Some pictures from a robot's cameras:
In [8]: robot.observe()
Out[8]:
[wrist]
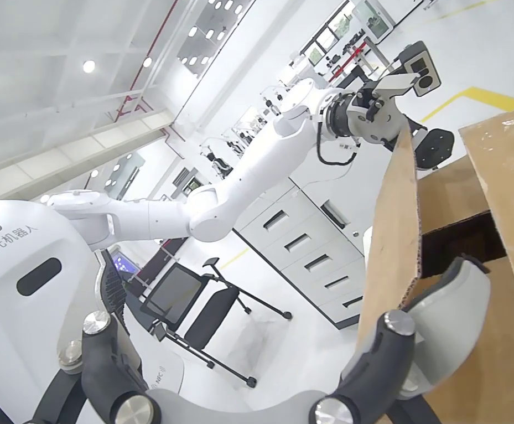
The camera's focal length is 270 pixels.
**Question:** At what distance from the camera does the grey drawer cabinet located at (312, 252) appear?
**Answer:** 1.03 m.

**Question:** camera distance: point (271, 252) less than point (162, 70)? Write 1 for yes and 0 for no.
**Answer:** 1

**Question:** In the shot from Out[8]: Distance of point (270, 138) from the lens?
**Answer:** 0.50 m.

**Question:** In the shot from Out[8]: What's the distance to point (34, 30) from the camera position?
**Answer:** 3.08 m.

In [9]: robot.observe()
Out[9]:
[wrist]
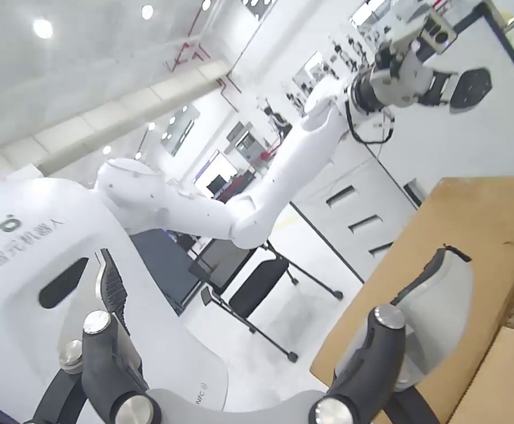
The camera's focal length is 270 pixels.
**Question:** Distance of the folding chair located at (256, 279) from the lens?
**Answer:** 1.43 m.

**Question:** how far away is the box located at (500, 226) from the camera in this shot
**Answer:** 0.27 m.

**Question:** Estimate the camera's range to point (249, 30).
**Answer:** 4.75 m.

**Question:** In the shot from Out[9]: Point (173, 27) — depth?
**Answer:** 4.56 m.

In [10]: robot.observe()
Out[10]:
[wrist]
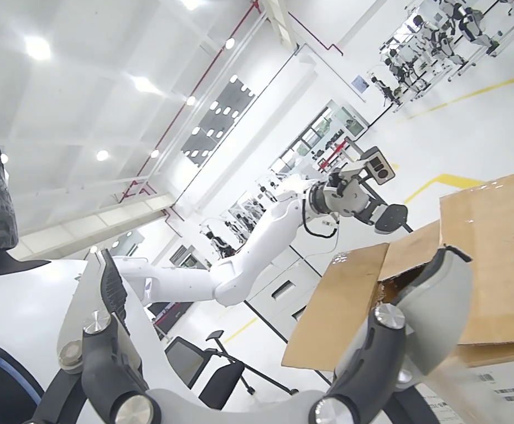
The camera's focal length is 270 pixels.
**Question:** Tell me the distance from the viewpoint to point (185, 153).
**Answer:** 5.74 m.

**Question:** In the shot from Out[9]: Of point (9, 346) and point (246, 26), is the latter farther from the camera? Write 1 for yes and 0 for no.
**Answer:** 1

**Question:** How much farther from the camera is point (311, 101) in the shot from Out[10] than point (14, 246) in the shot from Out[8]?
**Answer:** 4.63 m.

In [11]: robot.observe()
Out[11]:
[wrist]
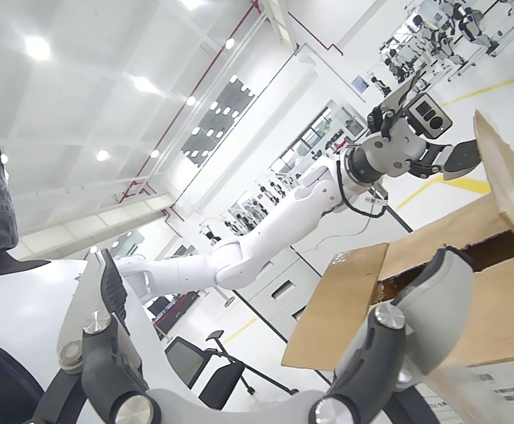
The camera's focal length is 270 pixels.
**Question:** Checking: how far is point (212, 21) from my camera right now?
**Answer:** 4.35 m.

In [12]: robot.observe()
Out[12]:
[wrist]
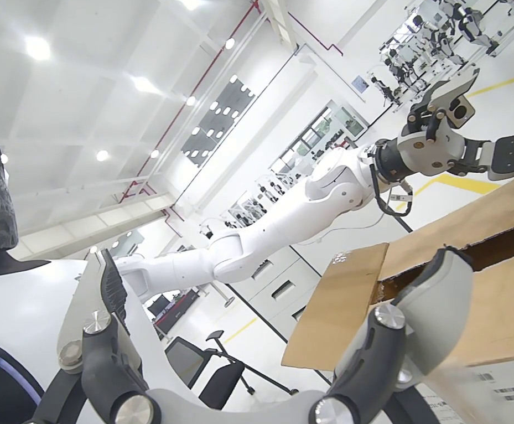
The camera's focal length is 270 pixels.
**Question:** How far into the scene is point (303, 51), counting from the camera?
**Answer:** 4.81 m.

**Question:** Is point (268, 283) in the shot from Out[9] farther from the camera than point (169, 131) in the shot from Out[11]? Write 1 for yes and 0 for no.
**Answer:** 0

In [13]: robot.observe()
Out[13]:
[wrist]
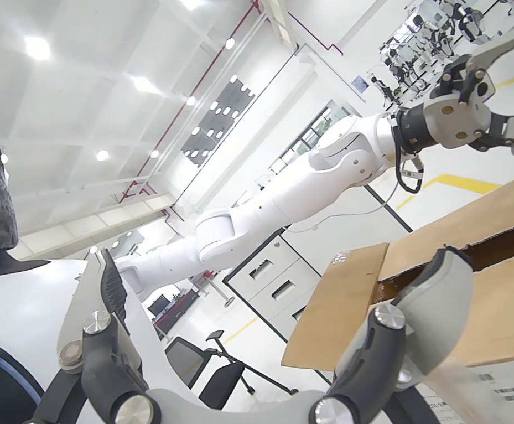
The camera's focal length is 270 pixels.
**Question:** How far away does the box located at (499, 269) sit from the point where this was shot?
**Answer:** 0.29 m.

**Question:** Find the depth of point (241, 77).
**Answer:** 5.24 m.

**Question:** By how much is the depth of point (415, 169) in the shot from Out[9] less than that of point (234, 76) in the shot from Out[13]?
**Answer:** 4.54 m.

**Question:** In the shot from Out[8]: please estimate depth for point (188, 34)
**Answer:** 4.85 m.

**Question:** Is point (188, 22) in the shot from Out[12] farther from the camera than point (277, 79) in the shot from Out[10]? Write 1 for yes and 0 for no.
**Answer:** 0

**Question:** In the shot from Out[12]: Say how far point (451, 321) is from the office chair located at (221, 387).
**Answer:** 1.55 m.

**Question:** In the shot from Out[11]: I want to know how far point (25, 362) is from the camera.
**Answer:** 0.28 m.

